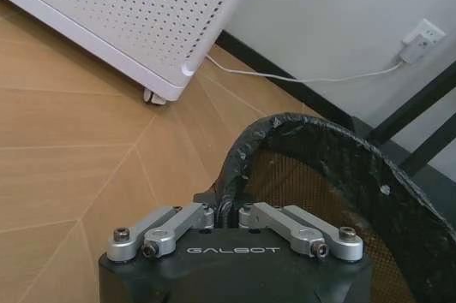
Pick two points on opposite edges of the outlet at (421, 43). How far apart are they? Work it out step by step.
Physical span ~ 7.6 cm
Edge pixels: (411, 32), (428, 51)
Span in pixels = sqrt((428 - 411)**2 + (51 - 32)**2) = 25 px
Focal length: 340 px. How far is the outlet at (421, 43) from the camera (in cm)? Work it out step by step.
Depth = focal length * physical span / span in pixels = 340 * 7.6 / 25 = 103.4 cm
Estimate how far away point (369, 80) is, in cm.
113.1
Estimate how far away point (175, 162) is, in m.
0.710
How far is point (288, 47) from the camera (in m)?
1.147
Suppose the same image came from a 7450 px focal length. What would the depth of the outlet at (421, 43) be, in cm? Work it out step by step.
Depth = focal length * physical span / span in pixels = 7450 * 7.6 / 25 = 2264.8 cm
